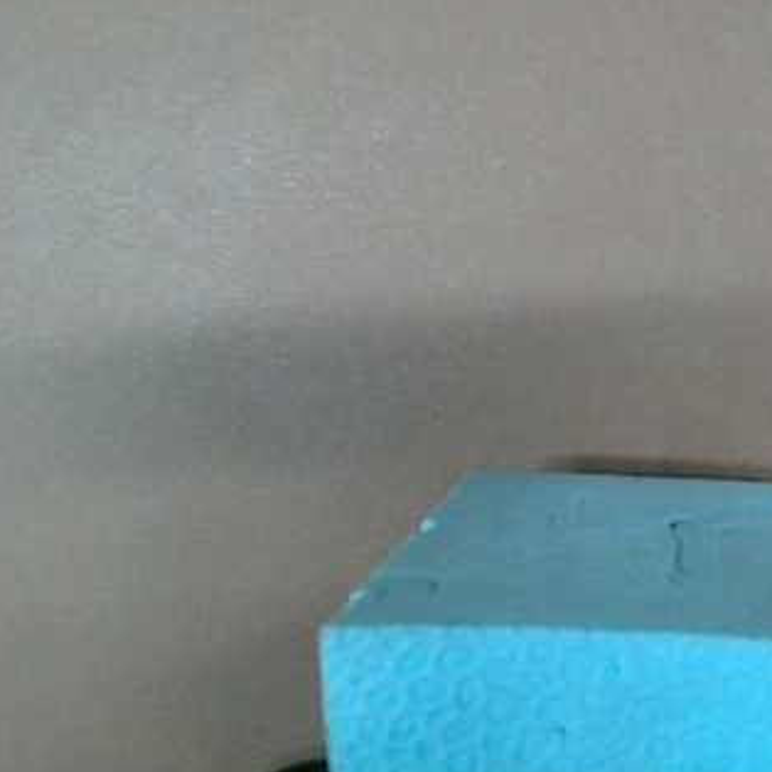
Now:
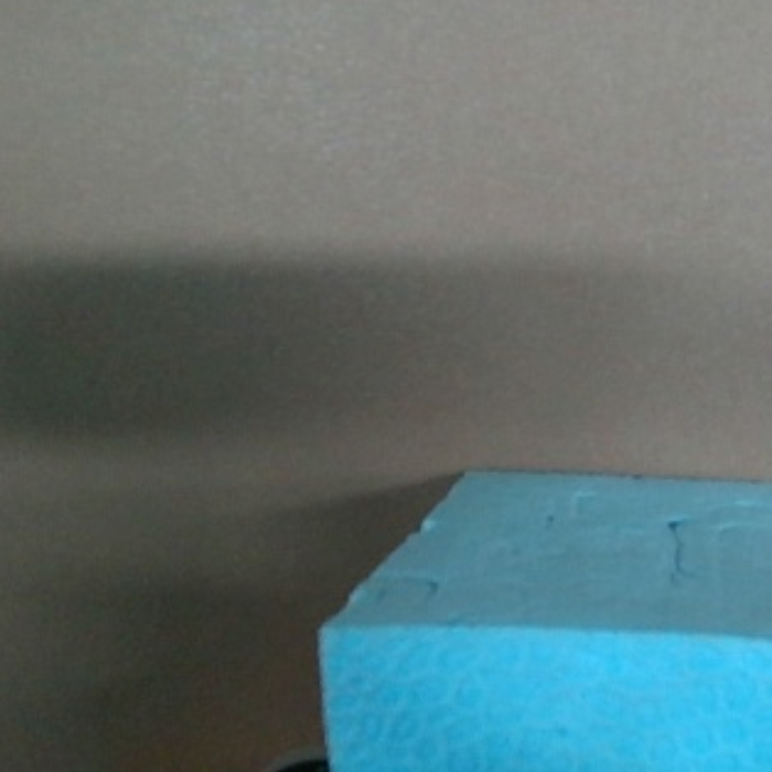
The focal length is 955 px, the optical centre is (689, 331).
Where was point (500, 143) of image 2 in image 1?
[390, 376]
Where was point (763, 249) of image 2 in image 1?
[629, 436]
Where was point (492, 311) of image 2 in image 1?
[408, 519]
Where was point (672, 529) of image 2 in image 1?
moved
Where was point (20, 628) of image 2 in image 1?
out of view
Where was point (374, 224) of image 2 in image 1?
[300, 459]
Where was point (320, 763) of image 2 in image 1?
on the gripper
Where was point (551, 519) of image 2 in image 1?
moved
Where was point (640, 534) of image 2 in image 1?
moved
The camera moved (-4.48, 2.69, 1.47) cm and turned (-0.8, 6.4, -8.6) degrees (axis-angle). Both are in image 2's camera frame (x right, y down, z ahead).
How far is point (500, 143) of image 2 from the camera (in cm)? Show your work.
In image 1: (390, 376)
Lens distortion: small
With the camera's turn undone = (390, 376) rotated by (0.8, -6.4, 8.6) degrees = (266, 309)
Parallax in x = 266 - 500 = -234 px
Pixels from centre = 266 - 689 = -423 px
Depth = (focal length * move right - pixels from centre * move ahead) / parallax = (955 * (-4.48) - (-423) * 1.47) / (-234) = (-4278.4 - (-621.81)) / (-234) = -3656.59 / (-234) = 15.6 cm
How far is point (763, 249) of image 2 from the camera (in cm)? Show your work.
In image 1: (629, 436)
Lens distortion: small
With the camera's turn undone = (629, 436) rotated by (0.8, -6.4, 8.6) degrees = (507, 406)
Parallax in x = 507 - 763 = -256 px
Pixels from centre = 507 - 689 = -182 px
Depth = (focal length * move right - pixels from centre * move ahead) / parallax = (955 * (-4.48) - (-182) * 1.47) / (-256) = (-4278.4 - (-267.54)) / (-256) = -4010.86 / (-256) = 15.7 cm
